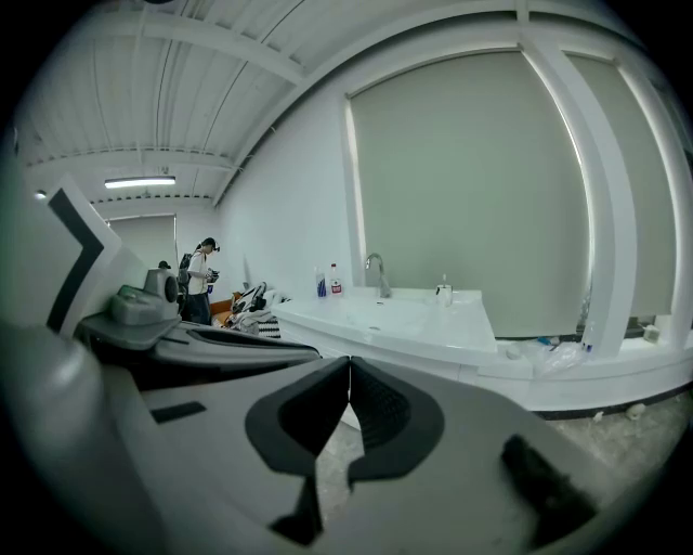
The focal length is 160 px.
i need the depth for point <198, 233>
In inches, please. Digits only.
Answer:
119.4
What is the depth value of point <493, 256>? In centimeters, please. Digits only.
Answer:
75.5
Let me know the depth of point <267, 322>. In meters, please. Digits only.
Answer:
1.263
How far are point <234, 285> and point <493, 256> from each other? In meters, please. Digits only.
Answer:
3.714
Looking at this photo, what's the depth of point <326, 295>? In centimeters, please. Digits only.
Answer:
110.5
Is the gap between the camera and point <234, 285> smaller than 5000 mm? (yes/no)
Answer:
Yes
